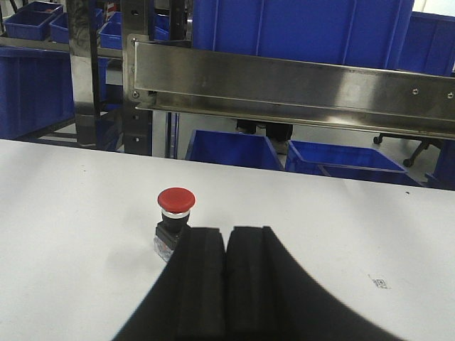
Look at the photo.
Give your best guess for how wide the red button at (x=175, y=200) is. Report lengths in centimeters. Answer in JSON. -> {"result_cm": 3.7}
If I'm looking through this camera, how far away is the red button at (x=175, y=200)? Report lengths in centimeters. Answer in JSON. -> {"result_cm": 35.1}
